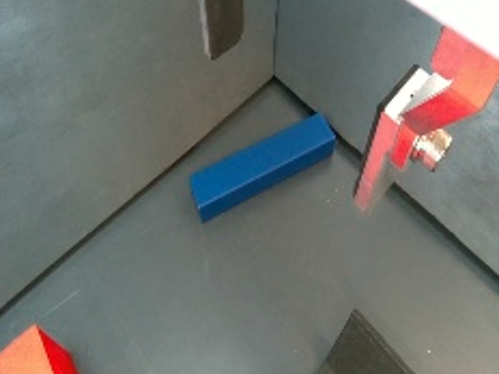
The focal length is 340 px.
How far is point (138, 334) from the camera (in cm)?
27.5
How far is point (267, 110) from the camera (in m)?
0.395
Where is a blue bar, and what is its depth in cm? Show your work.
Position in the image: (226, 183)
Edge pixels: (196, 199), (331, 131)
Size in pixels = √((331 - 196)² + (199 - 131)²) = 151 px
Physical size ≈ 14.6 cm
Distance = focal length · physical size / size in pixels = 340 · 14.6 / 151 = 32.9 cm
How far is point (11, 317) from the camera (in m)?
0.280
